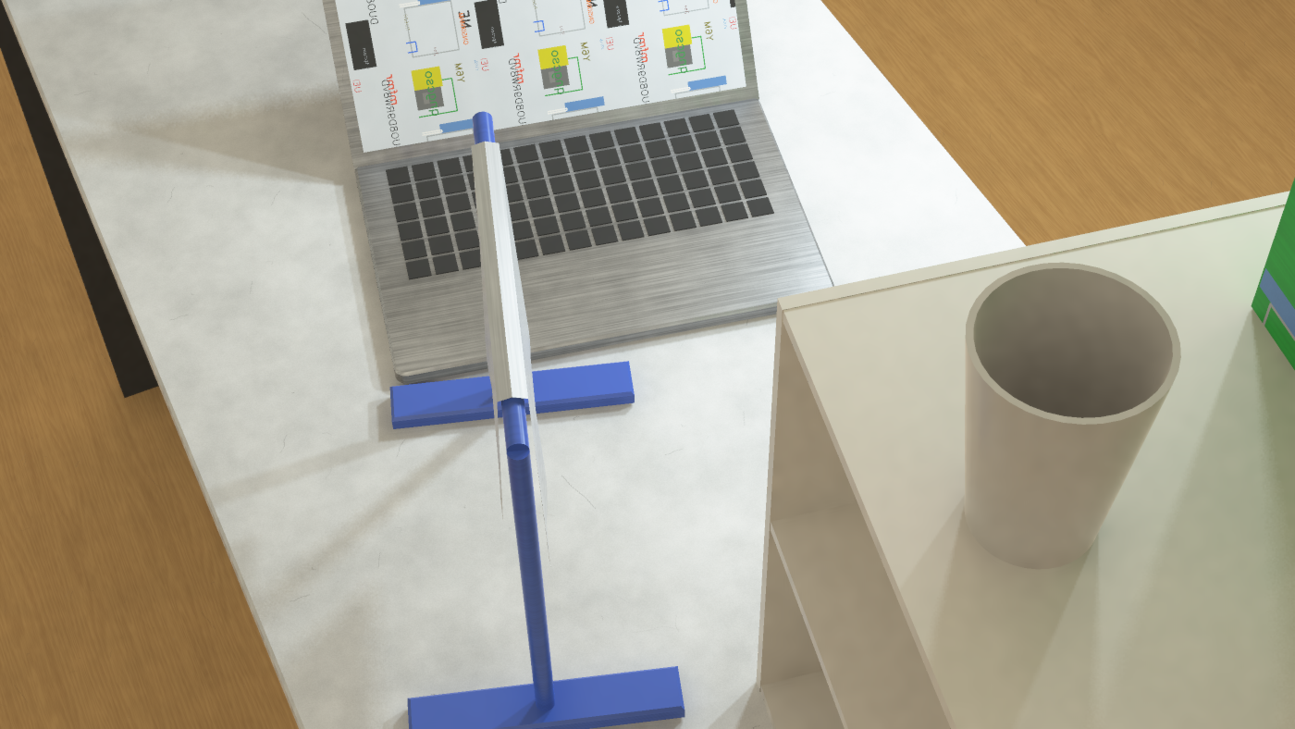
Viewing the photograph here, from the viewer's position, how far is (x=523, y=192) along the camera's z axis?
1.40 metres

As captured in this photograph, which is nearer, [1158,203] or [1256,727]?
[1256,727]

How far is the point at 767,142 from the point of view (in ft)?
4.68

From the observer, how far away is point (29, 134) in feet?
8.14

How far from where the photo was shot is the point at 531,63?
55.89 inches

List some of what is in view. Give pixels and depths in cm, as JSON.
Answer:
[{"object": "laptop", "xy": [589, 164], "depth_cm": 141.3}]

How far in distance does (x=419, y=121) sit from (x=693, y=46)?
211 mm

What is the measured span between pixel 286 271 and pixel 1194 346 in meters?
0.71

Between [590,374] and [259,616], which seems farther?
[590,374]

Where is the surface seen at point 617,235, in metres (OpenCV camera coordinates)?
(-0.021, -0.091, 1.368)

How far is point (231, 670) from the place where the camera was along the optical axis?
1967 mm

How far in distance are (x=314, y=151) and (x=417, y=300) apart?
0.18 metres

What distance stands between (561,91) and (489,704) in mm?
502

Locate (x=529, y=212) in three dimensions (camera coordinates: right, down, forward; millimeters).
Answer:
(-84, -109, 1383)

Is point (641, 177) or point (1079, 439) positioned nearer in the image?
point (1079, 439)

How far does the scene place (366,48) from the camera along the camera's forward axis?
1.40 m

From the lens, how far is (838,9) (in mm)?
2615

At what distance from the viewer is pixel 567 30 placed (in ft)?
4.65
